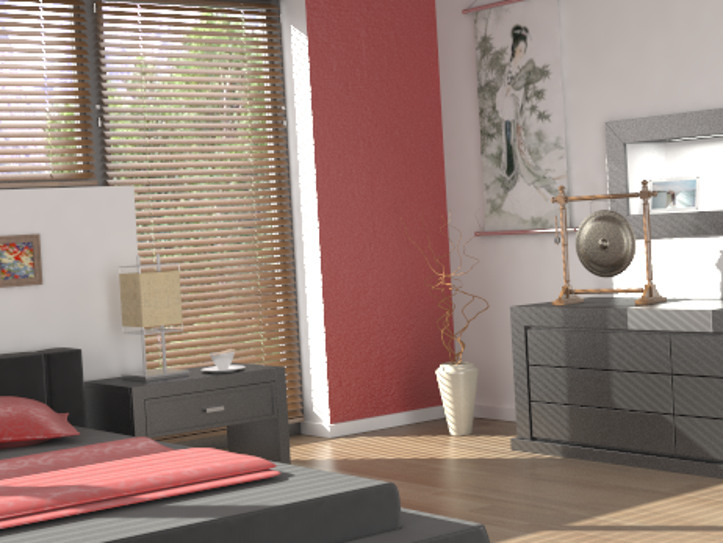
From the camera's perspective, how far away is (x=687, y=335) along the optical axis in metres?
5.08

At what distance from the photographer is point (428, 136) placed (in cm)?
687

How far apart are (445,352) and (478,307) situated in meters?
0.30

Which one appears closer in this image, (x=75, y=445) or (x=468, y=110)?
(x=75, y=445)

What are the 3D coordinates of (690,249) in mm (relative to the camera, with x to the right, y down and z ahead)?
(1370, -91, 5744)

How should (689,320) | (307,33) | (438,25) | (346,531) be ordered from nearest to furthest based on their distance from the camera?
(346,531) → (689,320) → (307,33) → (438,25)

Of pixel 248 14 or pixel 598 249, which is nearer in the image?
pixel 598 249

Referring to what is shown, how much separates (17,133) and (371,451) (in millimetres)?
2009

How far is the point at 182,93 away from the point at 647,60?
6.74 ft

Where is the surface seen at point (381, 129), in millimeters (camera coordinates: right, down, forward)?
(95, -688, 6687)

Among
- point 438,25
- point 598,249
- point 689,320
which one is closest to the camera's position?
point 689,320

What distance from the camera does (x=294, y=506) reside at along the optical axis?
11.3 ft

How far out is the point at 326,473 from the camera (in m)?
3.84

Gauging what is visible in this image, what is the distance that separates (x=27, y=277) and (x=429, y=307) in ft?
7.11

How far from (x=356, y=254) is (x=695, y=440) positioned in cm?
208

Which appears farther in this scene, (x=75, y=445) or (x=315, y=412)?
(x=315, y=412)

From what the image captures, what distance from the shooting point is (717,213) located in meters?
5.60

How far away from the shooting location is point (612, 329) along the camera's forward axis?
5399 mm

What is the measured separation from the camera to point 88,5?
235 inches

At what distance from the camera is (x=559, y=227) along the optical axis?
6.30 metres

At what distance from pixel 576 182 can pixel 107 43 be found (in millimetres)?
2162

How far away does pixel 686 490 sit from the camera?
481cm

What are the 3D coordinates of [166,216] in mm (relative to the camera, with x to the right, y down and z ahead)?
(-873, -246, 6239)
